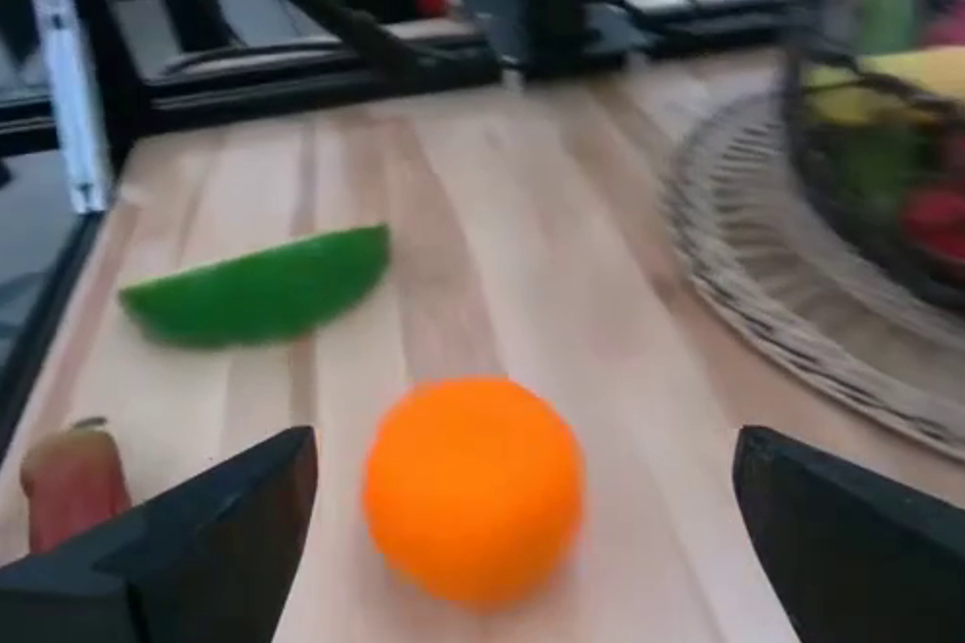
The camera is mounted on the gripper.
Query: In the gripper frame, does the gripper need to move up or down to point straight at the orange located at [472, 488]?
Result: Down.
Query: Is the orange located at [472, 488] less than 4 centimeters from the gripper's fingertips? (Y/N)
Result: N.
